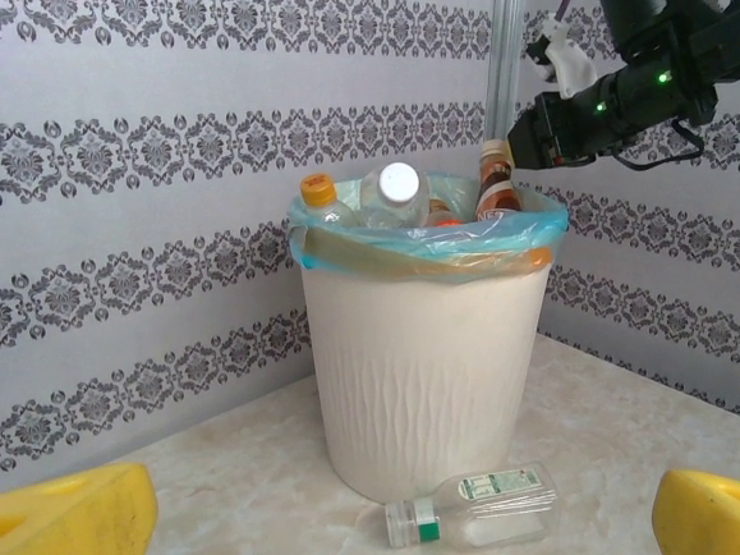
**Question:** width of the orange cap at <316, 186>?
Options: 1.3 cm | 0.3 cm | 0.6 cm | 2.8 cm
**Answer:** 2.8 cm

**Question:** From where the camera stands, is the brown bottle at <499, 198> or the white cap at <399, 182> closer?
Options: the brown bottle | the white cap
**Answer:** the white cap

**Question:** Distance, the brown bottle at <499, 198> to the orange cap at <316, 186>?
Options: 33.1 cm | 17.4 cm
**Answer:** 17.4 cm

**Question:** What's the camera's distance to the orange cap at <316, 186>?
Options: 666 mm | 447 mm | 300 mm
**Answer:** 447 mm

